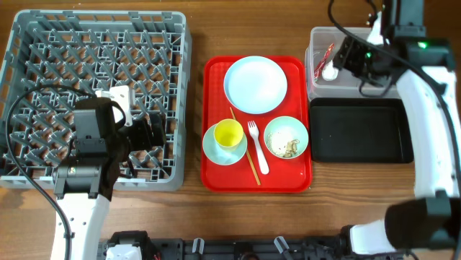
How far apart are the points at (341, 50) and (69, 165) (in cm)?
53.9
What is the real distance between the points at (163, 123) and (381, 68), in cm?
44.4
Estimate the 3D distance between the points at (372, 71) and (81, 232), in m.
0.55
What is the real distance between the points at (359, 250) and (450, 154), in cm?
30.6
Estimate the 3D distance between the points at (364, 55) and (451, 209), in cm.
30.8
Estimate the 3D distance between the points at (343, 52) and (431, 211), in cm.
37.0
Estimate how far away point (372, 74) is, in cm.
62.5
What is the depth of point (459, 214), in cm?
45.3
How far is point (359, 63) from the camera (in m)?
0.64
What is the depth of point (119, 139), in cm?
59.5
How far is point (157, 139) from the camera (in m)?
0.67
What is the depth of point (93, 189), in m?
0.47
